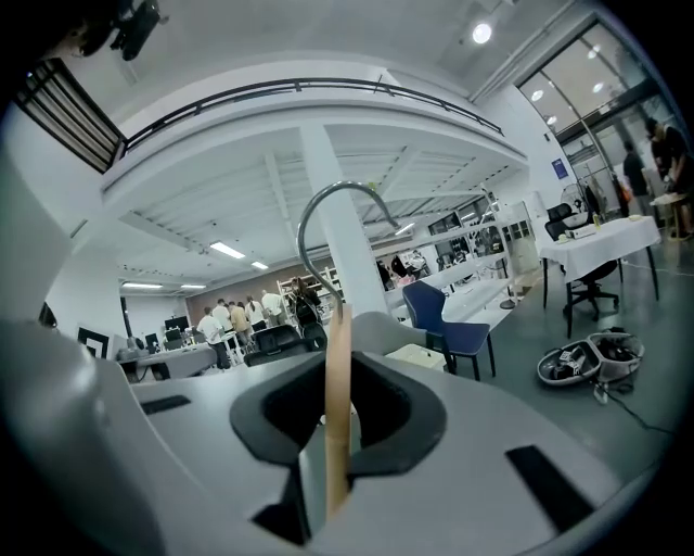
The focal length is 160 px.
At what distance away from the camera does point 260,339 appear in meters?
1.04

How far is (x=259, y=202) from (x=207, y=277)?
344.1 cm

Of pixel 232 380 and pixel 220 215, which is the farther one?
pixel 220 215

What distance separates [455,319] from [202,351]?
176.1cm

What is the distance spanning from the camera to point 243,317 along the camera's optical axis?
409.4cm

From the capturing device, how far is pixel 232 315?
4.06 m

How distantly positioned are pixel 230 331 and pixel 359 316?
4.76m

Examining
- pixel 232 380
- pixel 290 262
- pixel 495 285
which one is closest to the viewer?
pixel 232 380

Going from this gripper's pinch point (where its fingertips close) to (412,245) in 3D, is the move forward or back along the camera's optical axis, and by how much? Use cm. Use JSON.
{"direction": "forward", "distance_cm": 116.9}

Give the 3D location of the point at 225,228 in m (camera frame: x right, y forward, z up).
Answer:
(-2.260, 2.637, 0.865)

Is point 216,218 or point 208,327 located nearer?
point 216,218

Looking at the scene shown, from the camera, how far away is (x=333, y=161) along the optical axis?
1.10 m

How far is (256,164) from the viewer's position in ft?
5.14

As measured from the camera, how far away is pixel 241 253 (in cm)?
336.6

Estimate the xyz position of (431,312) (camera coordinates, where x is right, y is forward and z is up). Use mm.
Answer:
(657, 1149, -288)

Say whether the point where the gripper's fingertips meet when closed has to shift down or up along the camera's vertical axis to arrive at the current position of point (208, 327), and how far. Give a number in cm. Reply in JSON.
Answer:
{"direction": "down", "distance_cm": 112.7}

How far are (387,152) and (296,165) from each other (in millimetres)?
1313

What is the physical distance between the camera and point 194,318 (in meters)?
3.92

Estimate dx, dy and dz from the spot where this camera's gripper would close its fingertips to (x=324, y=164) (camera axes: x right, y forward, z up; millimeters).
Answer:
(-142, 982, 875)

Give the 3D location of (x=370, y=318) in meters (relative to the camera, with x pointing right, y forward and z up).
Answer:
(0.149, 0.933, -0.259)

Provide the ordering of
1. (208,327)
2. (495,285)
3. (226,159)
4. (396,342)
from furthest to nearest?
(208,327) → (495,285) → (226,159) → (396,342)

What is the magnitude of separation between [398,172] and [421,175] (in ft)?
3.02

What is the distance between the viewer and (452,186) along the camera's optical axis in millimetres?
3590

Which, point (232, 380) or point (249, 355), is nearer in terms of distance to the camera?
point (232, 380)

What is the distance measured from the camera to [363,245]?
42.56 inches

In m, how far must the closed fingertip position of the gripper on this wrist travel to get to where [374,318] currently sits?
0.87

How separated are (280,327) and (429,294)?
1131mm
